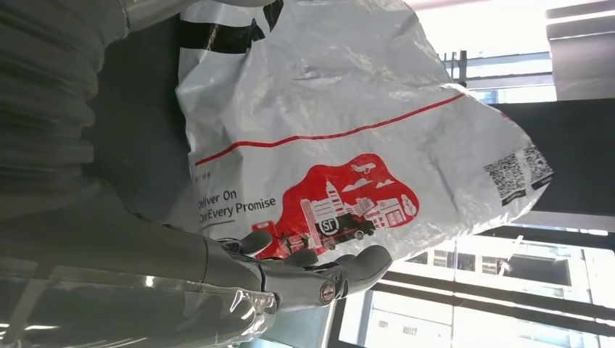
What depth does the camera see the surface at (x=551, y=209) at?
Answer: Roughly 315 mm
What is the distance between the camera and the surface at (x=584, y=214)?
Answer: Roughly 305 mm
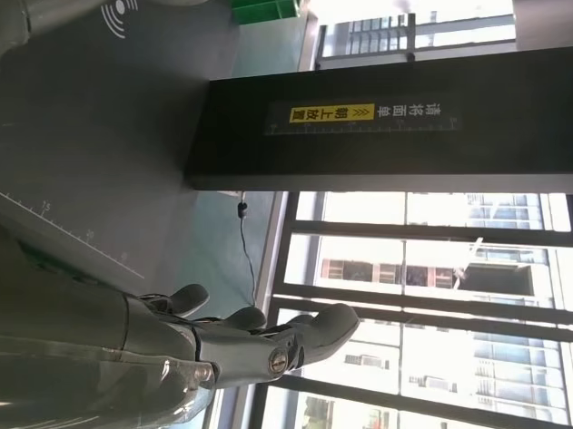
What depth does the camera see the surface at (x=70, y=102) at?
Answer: Roughly 288 mm
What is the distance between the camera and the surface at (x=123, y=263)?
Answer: Roughly 366 mm
